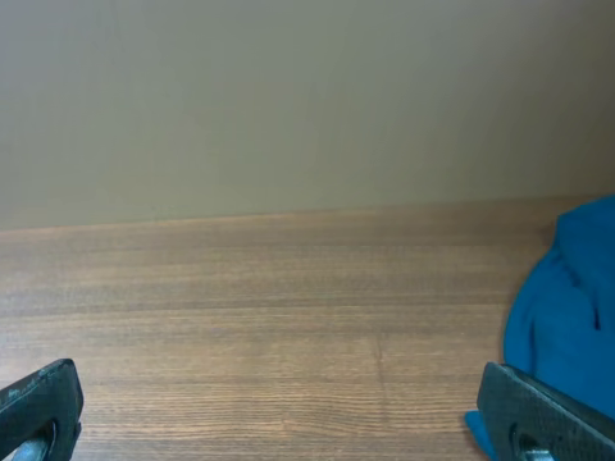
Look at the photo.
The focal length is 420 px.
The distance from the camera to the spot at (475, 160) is 0.604 meters.
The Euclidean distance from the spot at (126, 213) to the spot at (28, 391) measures 0.603 meters.
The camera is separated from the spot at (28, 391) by 0.073 meters.
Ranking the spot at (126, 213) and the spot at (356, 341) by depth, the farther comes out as the spot at (126, 213).
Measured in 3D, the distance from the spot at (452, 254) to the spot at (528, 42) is 0.284 meters.
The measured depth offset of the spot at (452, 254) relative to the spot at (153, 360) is 0.137 meters.
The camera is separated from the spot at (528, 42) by 0.527 meters.
